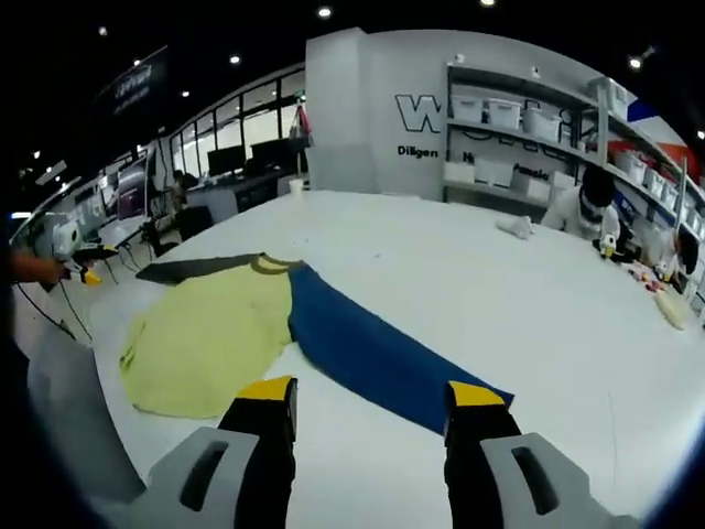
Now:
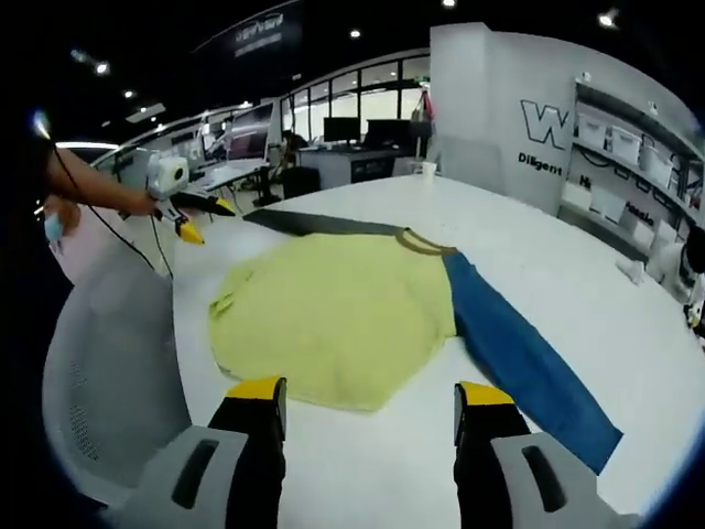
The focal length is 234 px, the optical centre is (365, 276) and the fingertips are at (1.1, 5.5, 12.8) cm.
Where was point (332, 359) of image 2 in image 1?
[202, 383]
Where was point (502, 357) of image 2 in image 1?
[336, 351]
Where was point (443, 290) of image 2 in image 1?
[286, 303]
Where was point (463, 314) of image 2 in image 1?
[298, 321]
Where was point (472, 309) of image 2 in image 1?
[309, 314]
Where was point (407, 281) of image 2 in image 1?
[256, 303]
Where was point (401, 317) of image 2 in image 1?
[249, 336]
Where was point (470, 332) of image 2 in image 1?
[303, 335]
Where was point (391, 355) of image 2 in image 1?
[241, 369]
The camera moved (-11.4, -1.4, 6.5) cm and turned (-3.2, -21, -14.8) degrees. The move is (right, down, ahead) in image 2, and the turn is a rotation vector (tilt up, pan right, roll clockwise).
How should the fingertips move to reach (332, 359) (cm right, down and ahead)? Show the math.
Match in image 1: (202, 383)
Lens distortion: too large to triangulate
Estimated depth: about 24.5 cm
Right of the camera: about -3.6 cm
Down from the camera: about 9.2 cm
From the fingertips = (right, down, depth) - fingertips = (-3.6, 9.2, 24.5) - (1.1, 5.5, 12.8) = (-4.7, 3.7, 11.7) cm
Between the fingers? no
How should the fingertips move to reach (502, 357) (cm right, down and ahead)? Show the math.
Match in image 1: (336, 351)
Lens distortion: too large to triangulate
Estimated depth: about 23.4 cm
Right of the camera: about 16.5 cm
Down from the camera: about 9.8 cm
From the fingertips = (right, down, depth) - fingertips = (16.5, 9.8, 23.4) - (1.1, 5.5, 12.8) = (15.4, 4.3, 10.6) cm
Between the fingers? no
